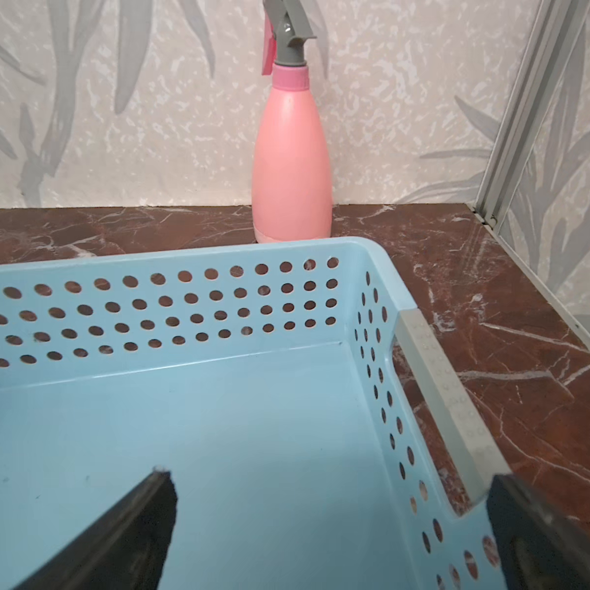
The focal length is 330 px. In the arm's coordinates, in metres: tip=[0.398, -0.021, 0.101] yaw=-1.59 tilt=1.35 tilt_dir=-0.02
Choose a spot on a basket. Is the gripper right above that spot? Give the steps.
Basket: at (62, 375)
Spot straight below the gripper: (330, 581)
Error right in the picture: about -0.183 m
Error up in the picture: about 0.098 m
Picture right, in the arm's axes = (cos(yaw), sin(yaw)) = (cos(-1.59), sin(-1.59)) = (-0.019, -1.000)
Picture up, in the arm's axes = (-sin(yaw), cos(yaw)) = (1.000, -0.019)
Move = error right * picture right + error up * picture up = -0.183 * (-0.019, -1.000) + 0.098 * (1.000, -0.019) = (0.101, 0.181) m
Goal = tip + move = (0.398, -0.021) + (0.101, 0.181) = (0.499, 0.160) m
Length of the move = sqrt(0.101^2 + 0.181^2) = 0.207 m
Lined up (within 0.02 m)? 0.207 >= 0.02, so no
